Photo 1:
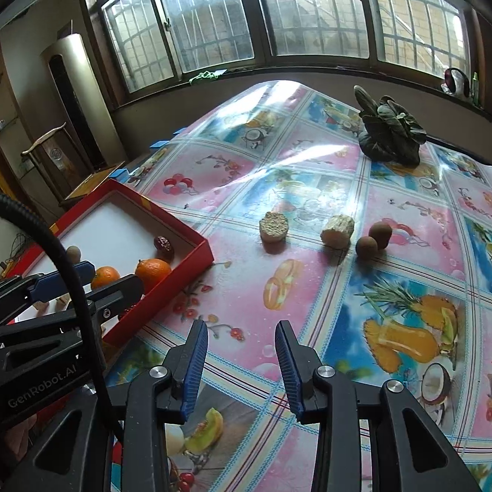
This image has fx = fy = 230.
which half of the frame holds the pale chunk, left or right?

Right

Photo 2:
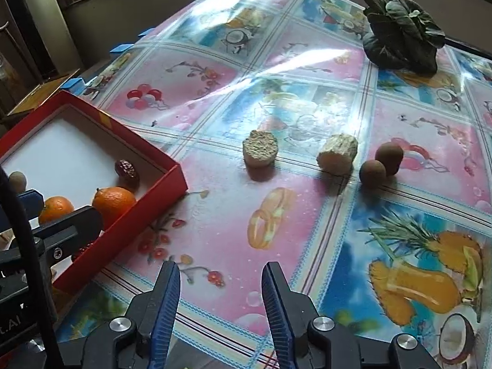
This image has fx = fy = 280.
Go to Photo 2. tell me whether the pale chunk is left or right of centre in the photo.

Right

